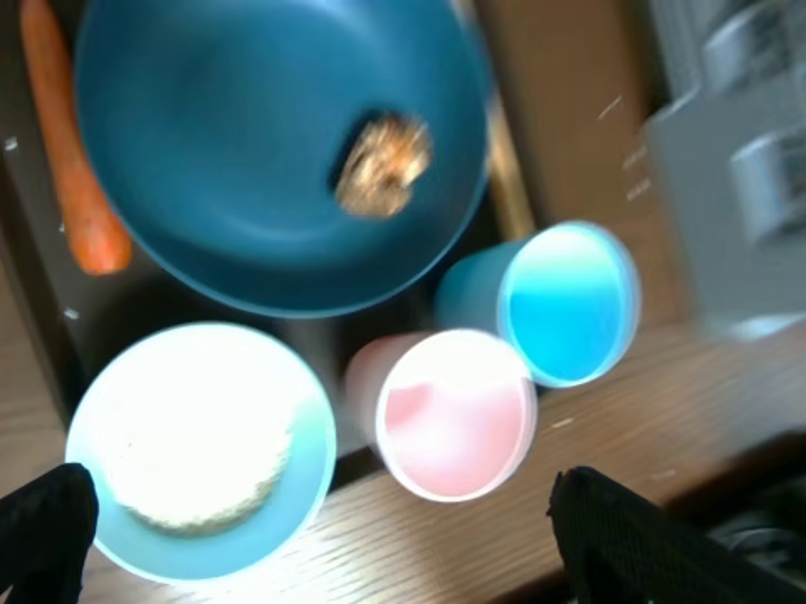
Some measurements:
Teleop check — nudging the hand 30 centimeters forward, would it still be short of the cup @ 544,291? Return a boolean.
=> false
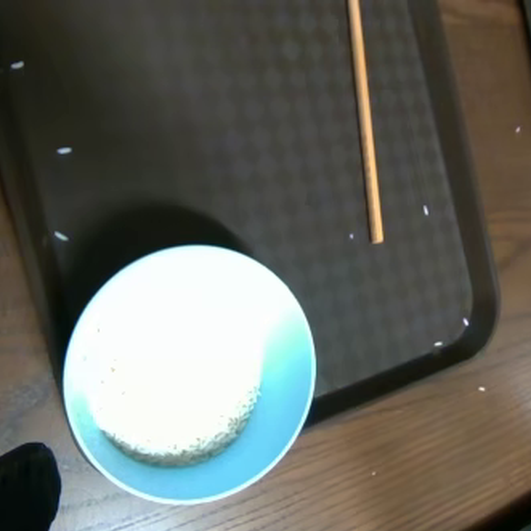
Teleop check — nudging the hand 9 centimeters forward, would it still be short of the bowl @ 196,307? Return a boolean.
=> true
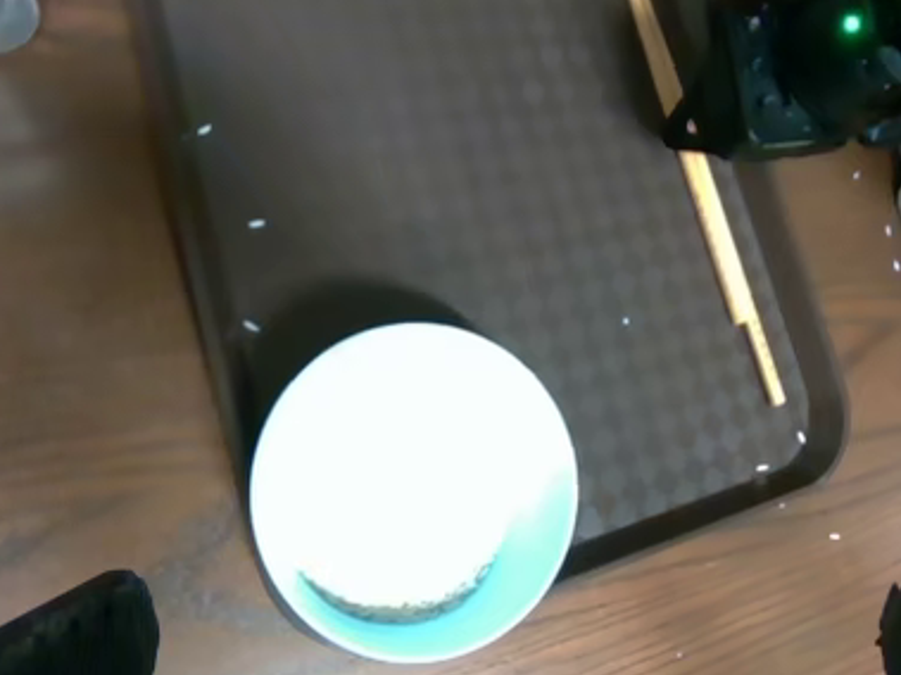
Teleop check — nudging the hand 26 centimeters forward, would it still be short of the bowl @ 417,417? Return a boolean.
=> false
